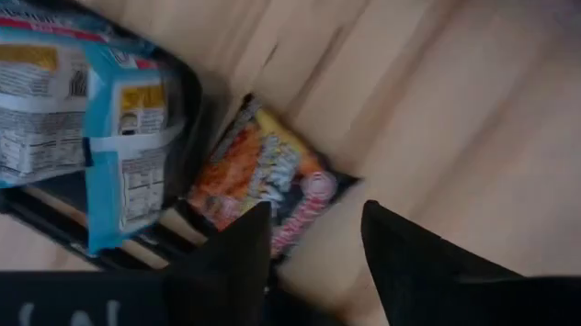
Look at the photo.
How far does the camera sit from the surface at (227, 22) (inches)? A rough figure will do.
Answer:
10
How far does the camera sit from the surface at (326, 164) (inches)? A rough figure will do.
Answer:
10
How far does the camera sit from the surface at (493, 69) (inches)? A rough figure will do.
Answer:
10
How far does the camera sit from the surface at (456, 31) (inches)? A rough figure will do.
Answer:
10
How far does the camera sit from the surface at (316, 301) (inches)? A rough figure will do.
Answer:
13
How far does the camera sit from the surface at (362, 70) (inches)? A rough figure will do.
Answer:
10
